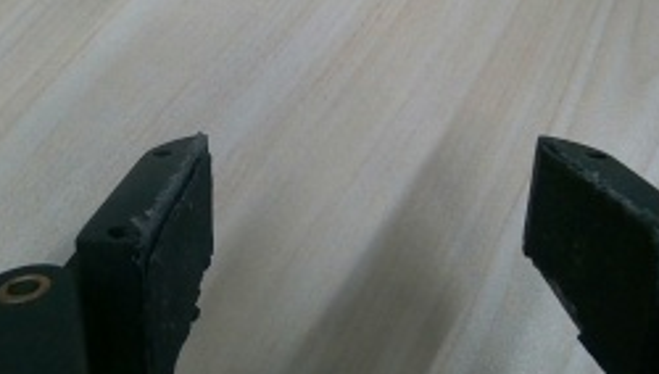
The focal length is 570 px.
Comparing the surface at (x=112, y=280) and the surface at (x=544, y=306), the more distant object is the surface at (x=544, y=306).
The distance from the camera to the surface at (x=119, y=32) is 5.4 inches.
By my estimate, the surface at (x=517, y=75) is 5.8 inches from the camera.
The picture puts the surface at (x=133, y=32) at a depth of 5.4 inches.
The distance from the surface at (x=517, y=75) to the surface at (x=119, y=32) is 4.0 inches.
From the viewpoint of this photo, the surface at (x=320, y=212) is 5.1 inches away.
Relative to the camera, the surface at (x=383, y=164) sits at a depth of 5.3 inches.
